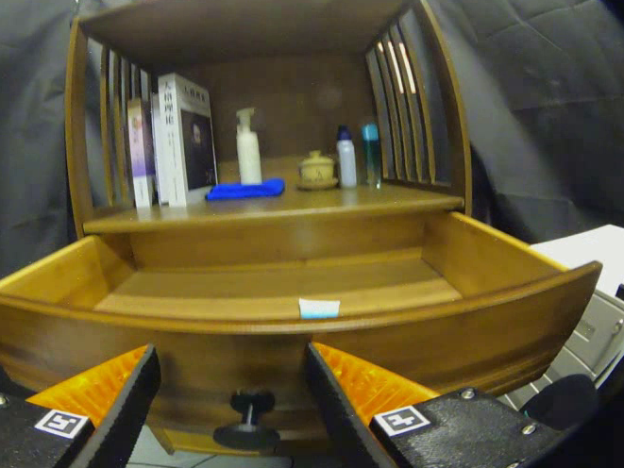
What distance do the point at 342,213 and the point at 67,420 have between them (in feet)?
1.160

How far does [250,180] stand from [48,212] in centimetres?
72.1

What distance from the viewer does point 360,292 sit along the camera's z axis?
15.18 inches

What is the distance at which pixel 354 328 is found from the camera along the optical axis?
0.483ft

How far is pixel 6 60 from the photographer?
477mm

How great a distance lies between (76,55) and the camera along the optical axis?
0.276 meters

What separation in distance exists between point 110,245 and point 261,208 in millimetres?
225

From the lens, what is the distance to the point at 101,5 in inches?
31.11

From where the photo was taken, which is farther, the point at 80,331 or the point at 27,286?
the point at 27,286

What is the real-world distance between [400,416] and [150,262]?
463 mm

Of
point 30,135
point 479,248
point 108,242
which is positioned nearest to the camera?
point 479,248

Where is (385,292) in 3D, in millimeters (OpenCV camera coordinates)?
(96, 85, 382)

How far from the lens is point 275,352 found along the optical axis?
148 millimetres

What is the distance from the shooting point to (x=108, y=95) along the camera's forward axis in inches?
15.26

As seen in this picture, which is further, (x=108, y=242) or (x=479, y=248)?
(x=108, y=242)

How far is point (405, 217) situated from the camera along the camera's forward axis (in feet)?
1.511

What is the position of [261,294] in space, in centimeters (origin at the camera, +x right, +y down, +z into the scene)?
(-6.2, 9.0, 38.5)

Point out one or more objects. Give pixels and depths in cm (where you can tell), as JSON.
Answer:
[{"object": "drawer", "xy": [278, 334], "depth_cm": 14.4}, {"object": "knob", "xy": [247, 423]}, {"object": "tabletop", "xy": [278, 208]}, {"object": "blue cloth", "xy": [244, 190], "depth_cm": 55.1}]
